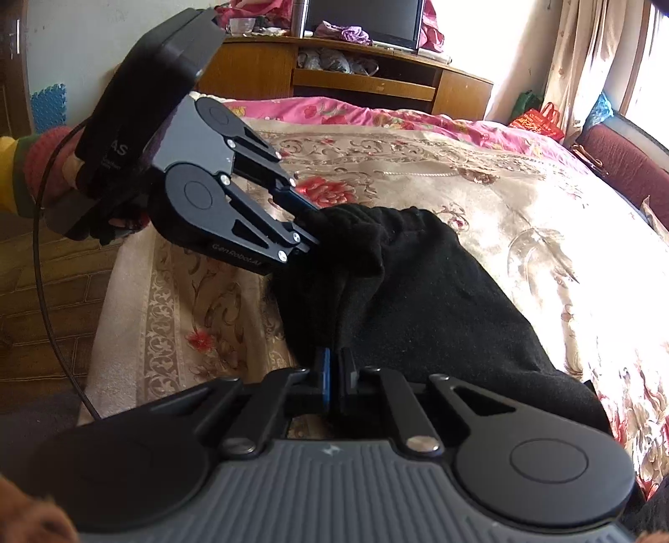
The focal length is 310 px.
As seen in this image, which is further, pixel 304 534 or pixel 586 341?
pixel 586 341

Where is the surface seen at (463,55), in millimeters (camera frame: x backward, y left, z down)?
(-1414, -812, -1421)

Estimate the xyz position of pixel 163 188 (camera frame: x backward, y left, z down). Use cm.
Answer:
(-11.5, 7.2, -4.2)

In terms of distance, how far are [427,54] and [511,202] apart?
4.294ft

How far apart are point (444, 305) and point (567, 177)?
833 millimetres

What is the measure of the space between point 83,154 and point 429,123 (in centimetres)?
79.6

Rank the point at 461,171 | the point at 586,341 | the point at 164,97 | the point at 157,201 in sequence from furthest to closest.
1. the point at 461,171
2. the point at 586,341
3. the point at 157,201
4. the point at 164,97

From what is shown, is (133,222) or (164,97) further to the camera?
(133,222)

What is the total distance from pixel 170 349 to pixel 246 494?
20.0 centimetres

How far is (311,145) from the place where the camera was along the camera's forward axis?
18.92 inches

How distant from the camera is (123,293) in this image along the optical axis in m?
0.23

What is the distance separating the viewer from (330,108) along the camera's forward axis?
1.918 ft

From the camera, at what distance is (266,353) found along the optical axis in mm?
198

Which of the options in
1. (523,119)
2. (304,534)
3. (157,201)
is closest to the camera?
(304,534)

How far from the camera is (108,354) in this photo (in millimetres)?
185

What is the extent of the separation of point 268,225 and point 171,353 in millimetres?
127

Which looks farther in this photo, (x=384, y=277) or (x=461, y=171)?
(x=461, y=171)

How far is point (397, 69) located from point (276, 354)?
4.426 feet

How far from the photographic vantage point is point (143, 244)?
10.95 inches

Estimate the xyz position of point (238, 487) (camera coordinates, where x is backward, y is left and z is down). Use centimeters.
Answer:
(-4.5, 1.6, 3.5)

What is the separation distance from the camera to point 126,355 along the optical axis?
0.19 m

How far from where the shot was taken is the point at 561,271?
0.33 m

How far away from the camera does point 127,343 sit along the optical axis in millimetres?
198
